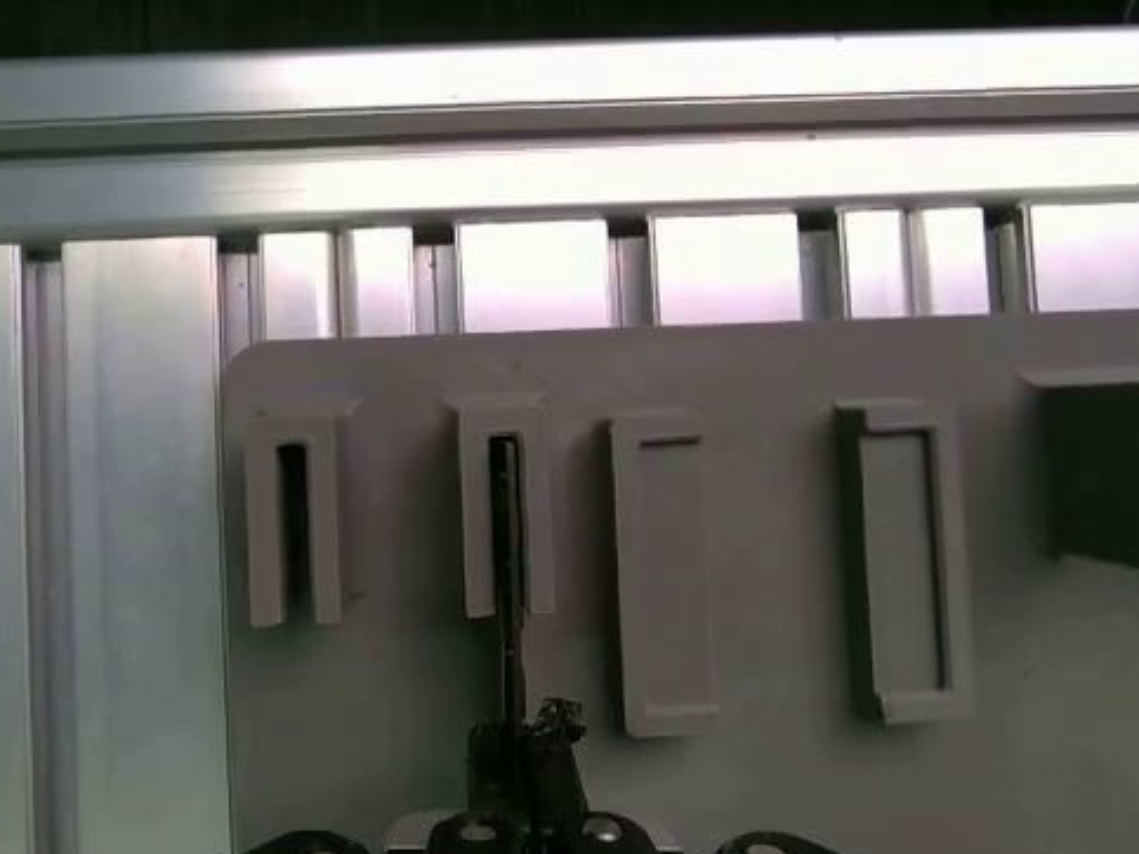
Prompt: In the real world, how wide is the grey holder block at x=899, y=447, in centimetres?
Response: 2.1 cm.

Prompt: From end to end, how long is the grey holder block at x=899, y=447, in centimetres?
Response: 5.8 cm.

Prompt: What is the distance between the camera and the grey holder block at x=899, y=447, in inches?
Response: 6.9 in.

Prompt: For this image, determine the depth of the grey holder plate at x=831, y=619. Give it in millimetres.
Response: 181 mm.

